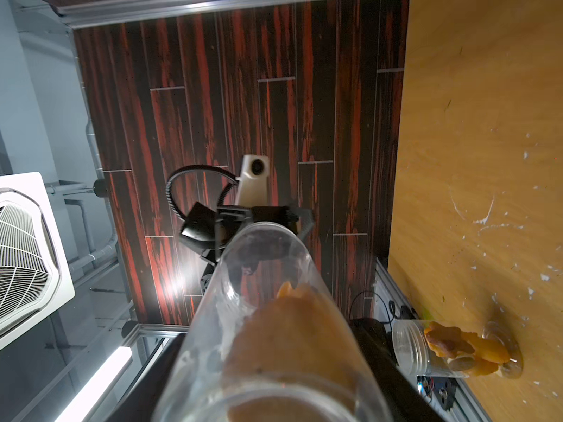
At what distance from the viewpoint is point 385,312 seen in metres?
0.748

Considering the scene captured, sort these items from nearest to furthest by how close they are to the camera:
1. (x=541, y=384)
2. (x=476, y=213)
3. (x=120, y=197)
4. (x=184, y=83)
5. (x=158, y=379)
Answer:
(x=158, y=379)
(x=541, y=384)
(x=476, y=213)
(x=184, y=83)
(x=120, y=197)

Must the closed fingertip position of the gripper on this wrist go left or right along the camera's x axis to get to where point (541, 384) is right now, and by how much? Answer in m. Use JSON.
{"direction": "right", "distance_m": 0.295}

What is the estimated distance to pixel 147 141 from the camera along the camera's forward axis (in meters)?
0.770

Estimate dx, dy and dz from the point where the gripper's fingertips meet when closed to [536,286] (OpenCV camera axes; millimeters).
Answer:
(293, 30, 192)

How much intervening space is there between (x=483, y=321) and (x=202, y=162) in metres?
0.754

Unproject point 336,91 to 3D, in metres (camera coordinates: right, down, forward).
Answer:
(0.156, -0.320, 0.690)

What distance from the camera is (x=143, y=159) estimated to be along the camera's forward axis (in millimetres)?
786

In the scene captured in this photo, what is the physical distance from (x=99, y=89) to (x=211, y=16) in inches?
17.09

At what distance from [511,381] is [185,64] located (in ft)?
3.071

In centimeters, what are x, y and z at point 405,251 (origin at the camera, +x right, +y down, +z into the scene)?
(30.8, 9.4, 61.6)

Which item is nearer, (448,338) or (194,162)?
(448,338)

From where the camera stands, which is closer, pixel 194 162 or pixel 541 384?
pixel 541 384

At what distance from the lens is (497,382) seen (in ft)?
1.132

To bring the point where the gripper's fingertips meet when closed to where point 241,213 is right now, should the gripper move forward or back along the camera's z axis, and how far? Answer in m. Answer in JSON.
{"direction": "forward", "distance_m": 0.180}

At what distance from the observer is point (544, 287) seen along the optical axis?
278mm

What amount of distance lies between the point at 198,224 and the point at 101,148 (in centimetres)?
70.0

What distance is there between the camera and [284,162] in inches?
29.61

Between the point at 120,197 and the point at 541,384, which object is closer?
the point at 541,384

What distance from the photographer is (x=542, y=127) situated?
0.274 m

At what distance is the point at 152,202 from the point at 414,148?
2.676 ft

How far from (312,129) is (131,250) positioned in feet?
2.579

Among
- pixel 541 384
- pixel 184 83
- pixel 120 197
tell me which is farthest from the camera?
pixel 120 197

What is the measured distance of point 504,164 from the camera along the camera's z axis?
323mm

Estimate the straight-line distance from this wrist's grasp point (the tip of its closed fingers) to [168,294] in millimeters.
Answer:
970

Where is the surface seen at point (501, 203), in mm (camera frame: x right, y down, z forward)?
(288, -9, 330)

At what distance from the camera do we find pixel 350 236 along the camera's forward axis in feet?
2.613
